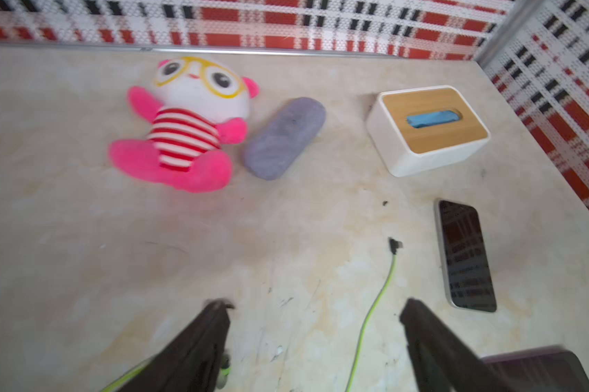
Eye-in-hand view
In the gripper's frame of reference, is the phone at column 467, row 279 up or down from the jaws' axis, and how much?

down by 170 millimeters

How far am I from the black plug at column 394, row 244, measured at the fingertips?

263 millimeters

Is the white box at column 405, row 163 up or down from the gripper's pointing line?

down

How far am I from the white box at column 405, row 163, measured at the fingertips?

306 millimeters

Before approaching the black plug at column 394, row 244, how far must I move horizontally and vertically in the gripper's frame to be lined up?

right by 114 millimeters, down by 134 millimeters

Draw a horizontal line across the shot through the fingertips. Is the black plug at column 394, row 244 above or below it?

above

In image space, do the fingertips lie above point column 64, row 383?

yes

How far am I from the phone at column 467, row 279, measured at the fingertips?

321 millimeters

